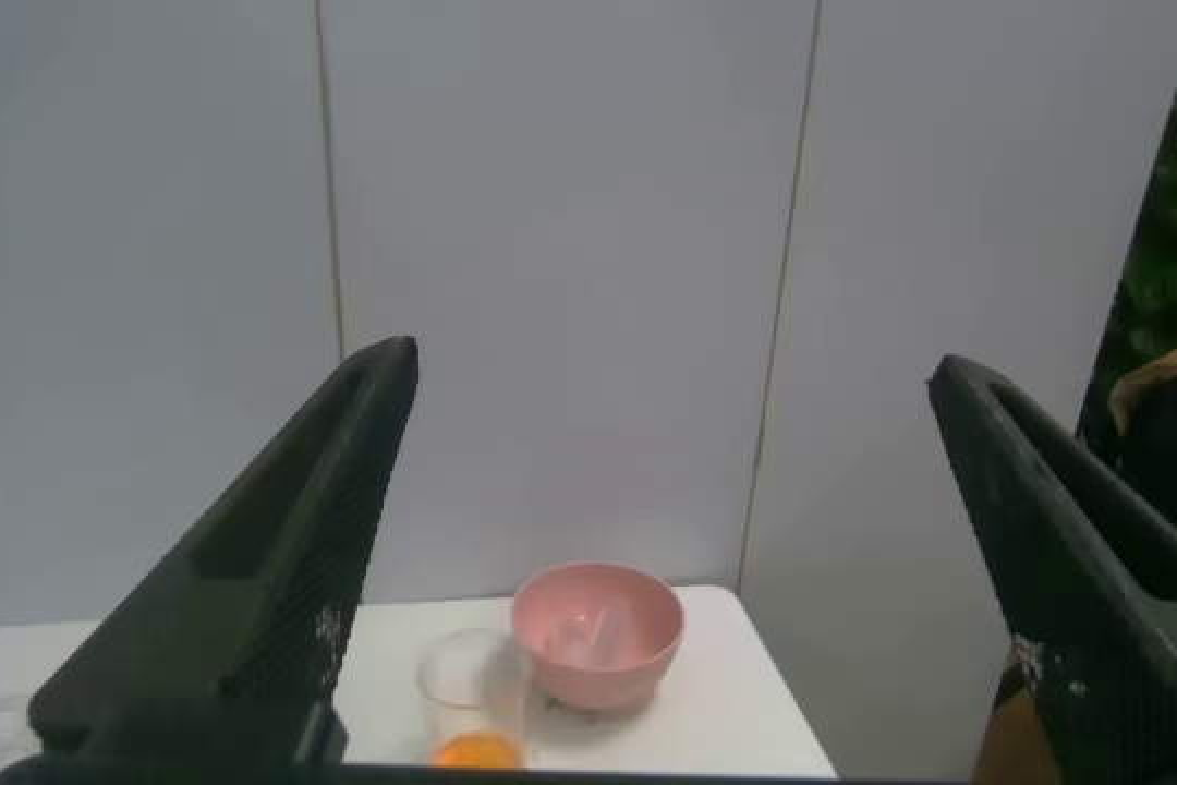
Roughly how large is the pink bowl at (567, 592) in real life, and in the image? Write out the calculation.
True size: about 14.0 cm
Edges: (517, 636), (681, 636)
Size in the image = 681 - 517 = 164 px
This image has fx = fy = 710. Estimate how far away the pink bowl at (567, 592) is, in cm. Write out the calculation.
Depth = focal length * true size / size in the image = 710 * 14.0 / 164 = 60.6 cm
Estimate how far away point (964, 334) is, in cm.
73.6
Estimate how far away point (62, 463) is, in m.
0.601
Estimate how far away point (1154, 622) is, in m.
0.073
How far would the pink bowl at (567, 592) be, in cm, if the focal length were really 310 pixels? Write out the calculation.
Depth = focal length * true size / size in the image = 310 * 14.0 / 164 = 26.5 cm
